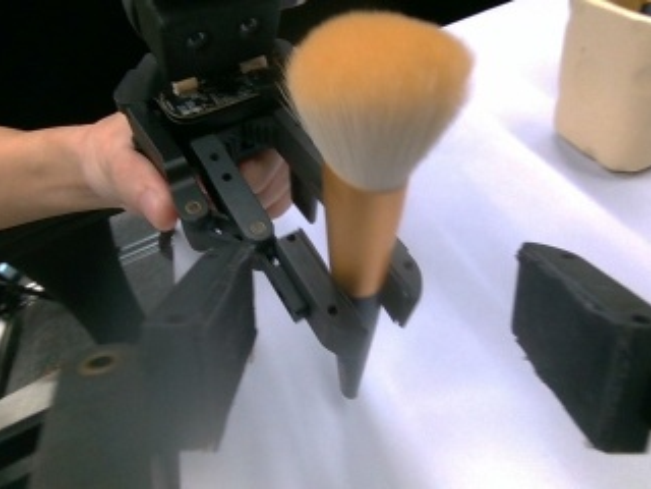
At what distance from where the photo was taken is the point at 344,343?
0.446 feet

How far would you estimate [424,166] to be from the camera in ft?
1.17

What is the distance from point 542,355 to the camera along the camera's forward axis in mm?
92

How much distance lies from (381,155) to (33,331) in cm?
154.3

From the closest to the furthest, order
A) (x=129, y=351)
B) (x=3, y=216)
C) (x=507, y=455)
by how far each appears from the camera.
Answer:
(x=129, y=351) < (x=507, y=455) < (x=3, y=216)

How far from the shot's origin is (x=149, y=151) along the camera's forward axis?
167mm

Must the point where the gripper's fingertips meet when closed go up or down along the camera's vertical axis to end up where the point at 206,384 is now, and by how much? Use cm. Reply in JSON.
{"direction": "down", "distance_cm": 1.7}

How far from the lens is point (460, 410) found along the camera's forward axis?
0.23 m

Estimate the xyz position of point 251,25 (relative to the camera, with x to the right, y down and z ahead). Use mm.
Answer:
(-28, -83, 168)

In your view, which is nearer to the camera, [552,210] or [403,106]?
[403,106]

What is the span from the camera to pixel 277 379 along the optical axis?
26.7cm

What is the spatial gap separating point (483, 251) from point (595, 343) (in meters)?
0.22

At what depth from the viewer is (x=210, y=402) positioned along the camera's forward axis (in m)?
0.08

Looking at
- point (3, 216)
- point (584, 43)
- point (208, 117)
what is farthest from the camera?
point (3, 216)

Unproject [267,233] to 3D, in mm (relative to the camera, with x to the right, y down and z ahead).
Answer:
(-19, -4, 151)

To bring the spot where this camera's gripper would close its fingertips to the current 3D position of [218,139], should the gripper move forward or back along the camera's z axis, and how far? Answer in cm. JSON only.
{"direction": "forward", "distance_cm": 6.1}

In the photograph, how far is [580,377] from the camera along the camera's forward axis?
80 mm

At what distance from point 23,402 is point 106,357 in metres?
0.43

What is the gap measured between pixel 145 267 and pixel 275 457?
1.26 meters

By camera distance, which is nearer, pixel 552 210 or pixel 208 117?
pixel 208 117

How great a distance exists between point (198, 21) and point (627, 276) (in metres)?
0.26

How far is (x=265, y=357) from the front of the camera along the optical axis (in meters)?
0.28

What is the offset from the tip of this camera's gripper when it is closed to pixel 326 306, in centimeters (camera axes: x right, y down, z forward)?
(-1.3, 1.3, 2.3)

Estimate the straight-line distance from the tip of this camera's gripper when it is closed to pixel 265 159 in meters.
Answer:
0.11

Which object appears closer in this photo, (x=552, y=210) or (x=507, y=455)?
(x=507, y=455)

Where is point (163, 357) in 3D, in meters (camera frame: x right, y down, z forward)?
(-0.026, 0.018, 0.072)

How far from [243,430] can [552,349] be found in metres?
0.21
